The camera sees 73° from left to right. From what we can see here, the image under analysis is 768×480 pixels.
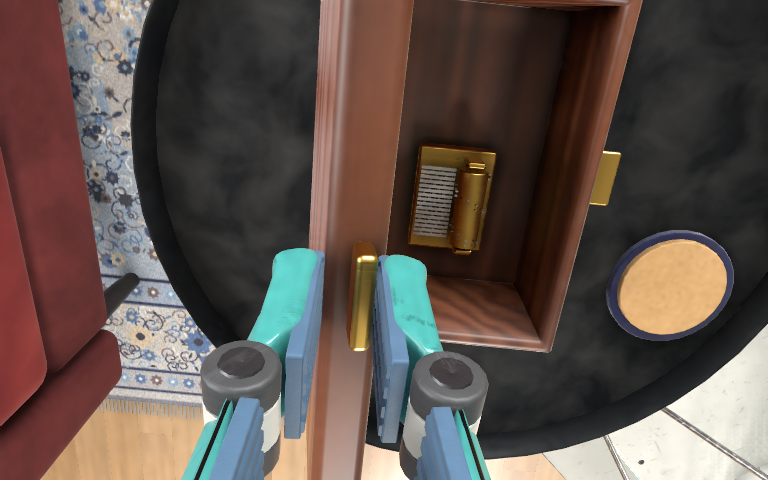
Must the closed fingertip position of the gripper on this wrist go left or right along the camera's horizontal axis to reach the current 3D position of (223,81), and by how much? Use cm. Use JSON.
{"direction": "left", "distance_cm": 9.6}

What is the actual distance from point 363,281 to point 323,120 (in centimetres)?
6.7

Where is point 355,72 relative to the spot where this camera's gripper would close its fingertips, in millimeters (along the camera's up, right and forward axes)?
(62, 3, -8)

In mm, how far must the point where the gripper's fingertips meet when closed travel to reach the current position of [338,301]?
17

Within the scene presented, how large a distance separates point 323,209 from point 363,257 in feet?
0.10

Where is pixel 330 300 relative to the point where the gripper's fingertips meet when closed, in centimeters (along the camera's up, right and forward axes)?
(0.3, -0.6, 1.6)

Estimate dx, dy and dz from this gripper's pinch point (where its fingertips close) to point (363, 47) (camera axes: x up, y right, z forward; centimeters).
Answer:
(6.7, 0.5, -1.0)

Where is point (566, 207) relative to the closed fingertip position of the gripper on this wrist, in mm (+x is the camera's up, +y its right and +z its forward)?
(39, 112, 154)

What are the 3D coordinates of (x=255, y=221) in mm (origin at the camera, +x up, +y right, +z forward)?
(13, -93, 374)

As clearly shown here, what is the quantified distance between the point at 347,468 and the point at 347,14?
14.2 cm

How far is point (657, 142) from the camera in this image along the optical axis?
1.134ft

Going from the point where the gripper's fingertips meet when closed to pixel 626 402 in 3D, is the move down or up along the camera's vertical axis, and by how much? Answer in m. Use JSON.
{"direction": "down", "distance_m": 0.110}

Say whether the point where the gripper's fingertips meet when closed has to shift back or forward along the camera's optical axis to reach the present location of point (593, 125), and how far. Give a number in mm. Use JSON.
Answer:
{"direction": "forward", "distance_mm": 128}

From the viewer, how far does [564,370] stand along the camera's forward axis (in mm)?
415

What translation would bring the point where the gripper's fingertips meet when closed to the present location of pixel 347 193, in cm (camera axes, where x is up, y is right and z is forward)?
(3.3, 0.0, 0.4)

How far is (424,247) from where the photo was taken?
0.37 m

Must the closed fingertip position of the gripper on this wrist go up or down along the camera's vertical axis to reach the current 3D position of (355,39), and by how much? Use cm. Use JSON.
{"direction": "up", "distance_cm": 6.9}

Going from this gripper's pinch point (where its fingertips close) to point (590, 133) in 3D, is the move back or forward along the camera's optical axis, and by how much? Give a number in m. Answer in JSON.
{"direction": "forward", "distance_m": 0.131}

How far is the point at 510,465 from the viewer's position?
1029 millimetres

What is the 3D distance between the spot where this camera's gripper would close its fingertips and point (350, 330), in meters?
0.01
